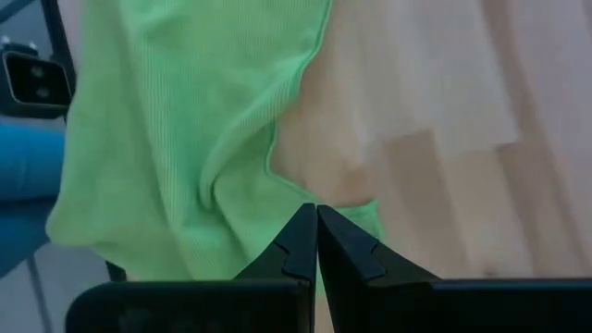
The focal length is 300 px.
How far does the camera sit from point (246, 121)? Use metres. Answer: In camera coordinates, point (246, 121) has a depth of 0.198 m.
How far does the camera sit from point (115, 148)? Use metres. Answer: In camera coordinates, point (115, 148) has a depth of 0.245 m.
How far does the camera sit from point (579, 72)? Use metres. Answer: In camera coordinates, point (579, 72) has a depth of 0.157 m.
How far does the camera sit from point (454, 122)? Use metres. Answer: In camera coordinates, point (454, 122) has a depth of 0.177 m.
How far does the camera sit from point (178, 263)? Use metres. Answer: In camera coordinates, point (178, 263) has a depth of 0.238 m.
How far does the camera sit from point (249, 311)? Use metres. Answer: In camera coordinates, point (249, 311) has a depth of 0.034 m.
